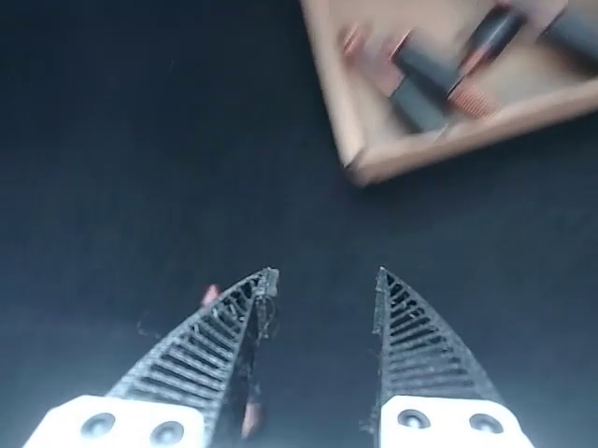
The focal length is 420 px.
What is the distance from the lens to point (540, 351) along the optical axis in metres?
0.199

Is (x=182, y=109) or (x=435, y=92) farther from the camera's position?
(x=182, y=109)

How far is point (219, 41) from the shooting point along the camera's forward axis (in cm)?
27.1

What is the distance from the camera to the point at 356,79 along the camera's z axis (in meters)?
0.238

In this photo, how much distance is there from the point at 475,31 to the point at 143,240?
22.4 centimetres

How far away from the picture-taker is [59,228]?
0.280 meters

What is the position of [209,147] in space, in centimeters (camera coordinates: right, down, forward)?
(-6.1, -4.7, 26.1)

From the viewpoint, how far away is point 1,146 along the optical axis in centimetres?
30.4

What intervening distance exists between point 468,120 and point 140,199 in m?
0.198

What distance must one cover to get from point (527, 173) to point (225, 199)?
0.541 feet

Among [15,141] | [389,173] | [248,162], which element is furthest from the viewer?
[15,141]

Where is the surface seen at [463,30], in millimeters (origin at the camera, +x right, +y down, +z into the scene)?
(83, -104, 226)

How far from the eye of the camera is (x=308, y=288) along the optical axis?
232 millimetres

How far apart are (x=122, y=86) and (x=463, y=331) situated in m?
0.260

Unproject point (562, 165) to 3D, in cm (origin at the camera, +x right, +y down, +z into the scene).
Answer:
(12.5, -2.9, 20.8)

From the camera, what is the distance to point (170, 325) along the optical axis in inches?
9.86

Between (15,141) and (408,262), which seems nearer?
(408,262)

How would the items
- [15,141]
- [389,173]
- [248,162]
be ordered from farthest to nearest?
[15,141], [248,162], [389,173]

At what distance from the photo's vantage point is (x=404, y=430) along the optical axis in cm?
7.4

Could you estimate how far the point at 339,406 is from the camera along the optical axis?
220mm

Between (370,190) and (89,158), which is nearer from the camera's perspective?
(370,190)

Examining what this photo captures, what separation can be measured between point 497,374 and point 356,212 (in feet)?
0.347

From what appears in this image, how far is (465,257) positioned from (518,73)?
9.8 centimetres
